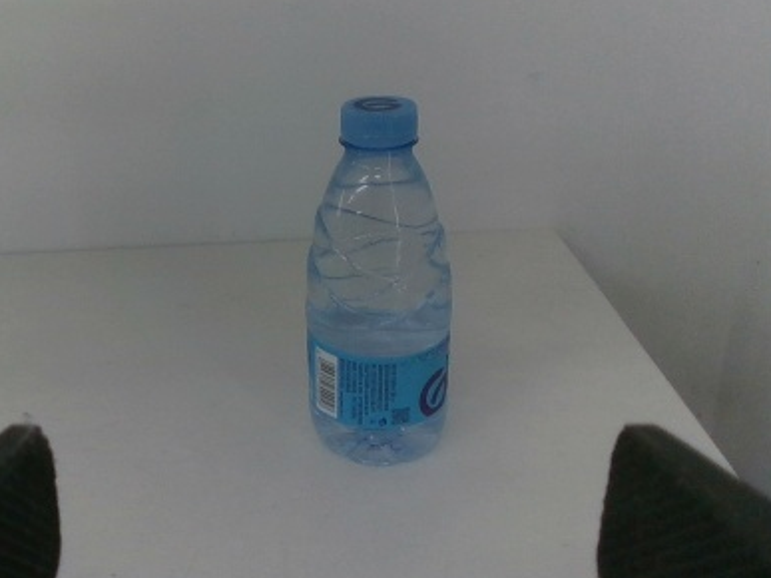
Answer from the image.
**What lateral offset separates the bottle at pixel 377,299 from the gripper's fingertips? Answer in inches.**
Best guess: 1.3 inches right.

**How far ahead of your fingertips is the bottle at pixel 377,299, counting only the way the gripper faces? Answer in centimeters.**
Close to 25.9 centimeters.

